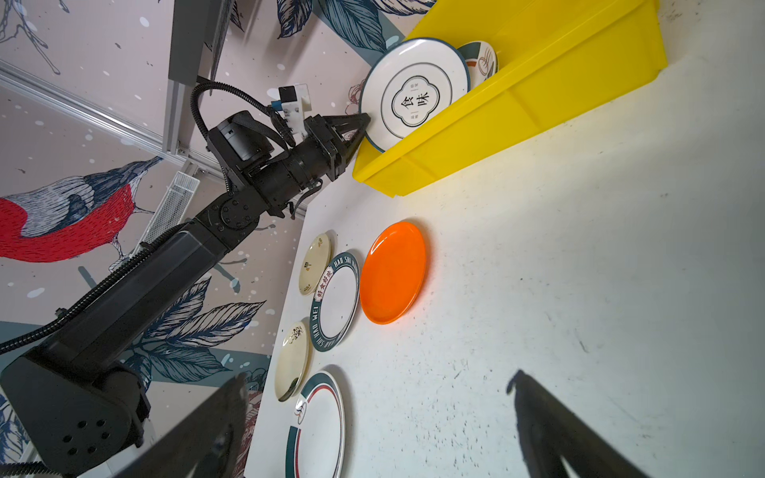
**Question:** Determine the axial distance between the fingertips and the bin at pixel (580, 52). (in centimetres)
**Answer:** About 19.3cm.

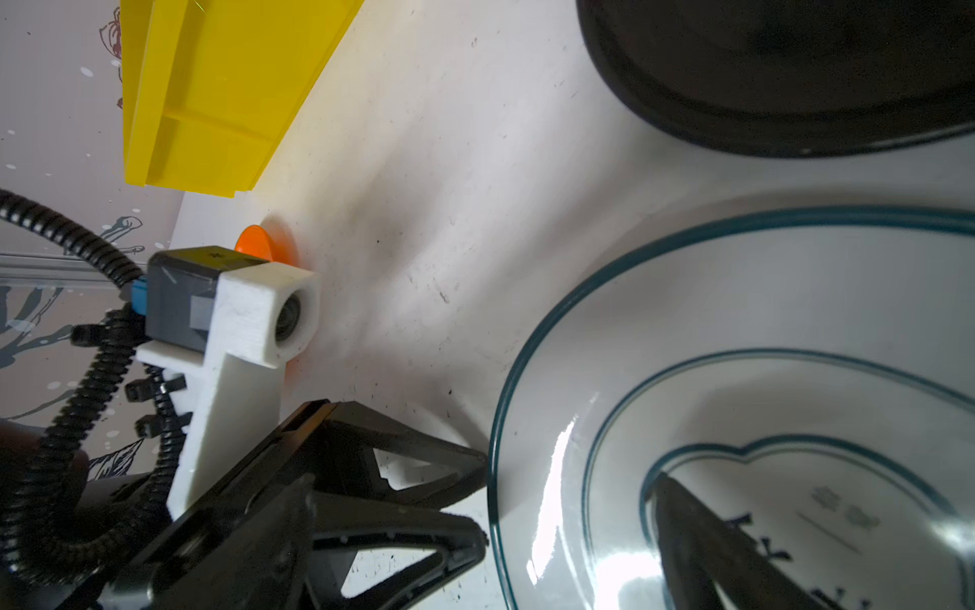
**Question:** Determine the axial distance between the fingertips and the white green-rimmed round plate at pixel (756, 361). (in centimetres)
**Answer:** About 2.0cm.

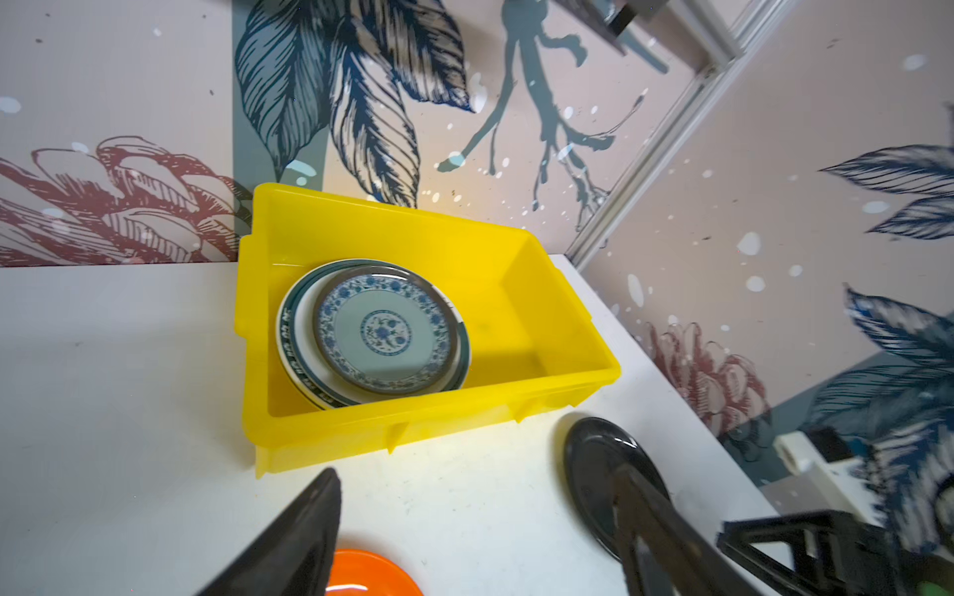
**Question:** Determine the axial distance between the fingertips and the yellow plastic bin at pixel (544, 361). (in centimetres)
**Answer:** About 31.9cm.

